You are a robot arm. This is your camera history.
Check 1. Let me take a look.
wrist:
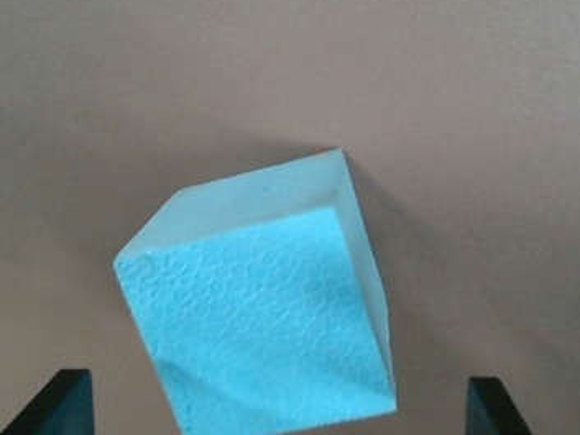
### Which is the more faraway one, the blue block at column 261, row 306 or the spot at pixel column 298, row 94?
spot at pixel column 298, row 94

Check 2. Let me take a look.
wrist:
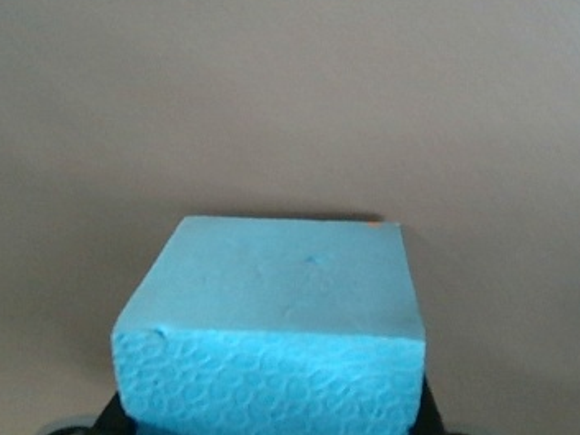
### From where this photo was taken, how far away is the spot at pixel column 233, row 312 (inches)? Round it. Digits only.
5

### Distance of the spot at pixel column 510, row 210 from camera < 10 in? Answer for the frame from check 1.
yep

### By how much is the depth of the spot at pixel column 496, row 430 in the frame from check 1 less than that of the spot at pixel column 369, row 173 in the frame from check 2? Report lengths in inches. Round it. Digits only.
2

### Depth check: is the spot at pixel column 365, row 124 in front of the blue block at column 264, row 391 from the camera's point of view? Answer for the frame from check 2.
nope

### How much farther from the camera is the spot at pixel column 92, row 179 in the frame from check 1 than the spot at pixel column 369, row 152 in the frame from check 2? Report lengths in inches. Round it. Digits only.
2

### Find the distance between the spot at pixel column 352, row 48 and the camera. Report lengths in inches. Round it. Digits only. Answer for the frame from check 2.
6

